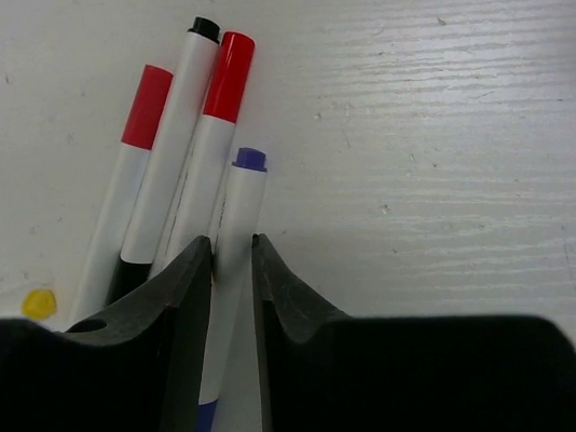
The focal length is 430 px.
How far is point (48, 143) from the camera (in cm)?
17.6
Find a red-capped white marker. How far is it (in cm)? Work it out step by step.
Position in the image: (154, 83)
Opposite edges: (105, 193), (135, 202)
Apparent size = √((135 − 105)² + (202 − 193)²) = 31 px
Actual size ≈ 1.2 cm
Distance from the camera = focal length × actual size ÷ apparent size = 430 × 1.2 ÷ 31 = 16.6 cm
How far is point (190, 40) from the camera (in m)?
0.150
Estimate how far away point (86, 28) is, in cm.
17.1
